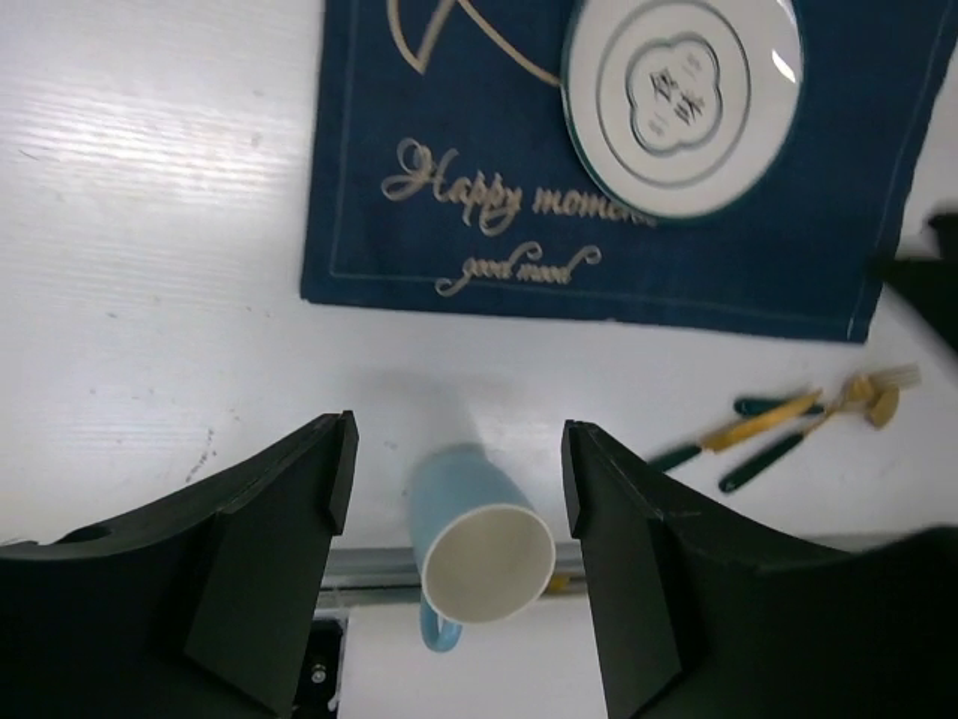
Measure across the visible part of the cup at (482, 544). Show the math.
True size ≈ 8.3 cm
Endpoints: (413, 553), (552, 537)
Size in pixels = √((552 − 413)² + (553 − 537)²) = 140 px
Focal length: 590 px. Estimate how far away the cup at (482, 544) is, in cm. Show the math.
Depth = focal length × true size ÷ size in pixels = 590 × 8.3 ÷ 140 = 35.0 cm
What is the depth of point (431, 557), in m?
0.348
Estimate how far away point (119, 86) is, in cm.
31.3
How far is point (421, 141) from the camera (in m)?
0.361
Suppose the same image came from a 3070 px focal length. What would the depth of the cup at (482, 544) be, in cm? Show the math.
Depth = focal length × true size ÷ size in pixels = 3070 × 8.3 ÷ 140 = 182.0 cm
